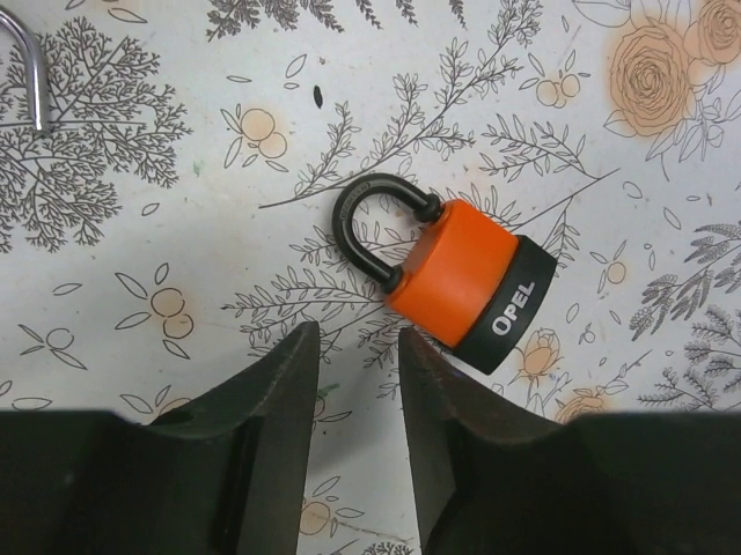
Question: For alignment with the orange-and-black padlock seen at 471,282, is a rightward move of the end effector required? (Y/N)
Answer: Y

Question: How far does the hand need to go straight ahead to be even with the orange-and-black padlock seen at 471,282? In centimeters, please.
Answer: about 0.8 centimeters

